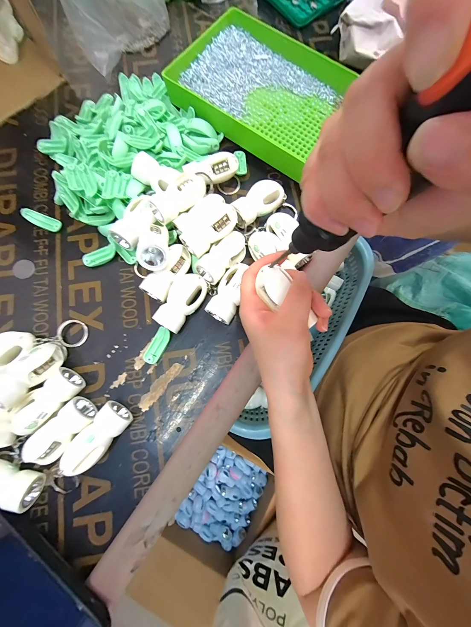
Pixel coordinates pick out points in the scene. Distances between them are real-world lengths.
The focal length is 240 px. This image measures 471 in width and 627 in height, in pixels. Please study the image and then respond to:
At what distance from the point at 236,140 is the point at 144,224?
0.16 meters

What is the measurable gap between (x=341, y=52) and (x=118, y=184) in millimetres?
353

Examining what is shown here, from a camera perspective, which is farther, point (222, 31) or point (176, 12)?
point (176, 12)

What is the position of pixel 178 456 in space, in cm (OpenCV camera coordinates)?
(-5.7, 14.2, 24.1)

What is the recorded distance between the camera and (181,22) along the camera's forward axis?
0.36 metres

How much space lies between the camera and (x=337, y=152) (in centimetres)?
10.3

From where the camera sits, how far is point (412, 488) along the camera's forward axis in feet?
0.67

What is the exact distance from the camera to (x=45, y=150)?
302 mm

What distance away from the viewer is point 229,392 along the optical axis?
24.4cm

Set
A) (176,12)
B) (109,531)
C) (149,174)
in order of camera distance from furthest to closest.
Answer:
1. (176,12)
2. (149,174)
3. (109,531)

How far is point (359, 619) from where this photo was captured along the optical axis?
181 millimetres

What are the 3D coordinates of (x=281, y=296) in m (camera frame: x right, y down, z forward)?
(0.040, -0.015, 0.210)

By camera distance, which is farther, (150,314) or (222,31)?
(222,31)

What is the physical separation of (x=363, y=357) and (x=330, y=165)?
0.27 m

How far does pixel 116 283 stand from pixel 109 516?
0.768 feet

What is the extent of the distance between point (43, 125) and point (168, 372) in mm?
374

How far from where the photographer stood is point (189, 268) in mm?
271

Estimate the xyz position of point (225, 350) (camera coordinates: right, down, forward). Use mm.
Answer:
(-11, 40, 265)

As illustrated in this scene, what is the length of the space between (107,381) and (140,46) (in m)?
0.47

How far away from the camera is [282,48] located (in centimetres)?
31.7

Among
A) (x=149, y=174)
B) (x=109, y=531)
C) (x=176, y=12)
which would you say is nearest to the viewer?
(x=109, y=531)

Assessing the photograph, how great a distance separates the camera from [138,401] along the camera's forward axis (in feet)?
0.83
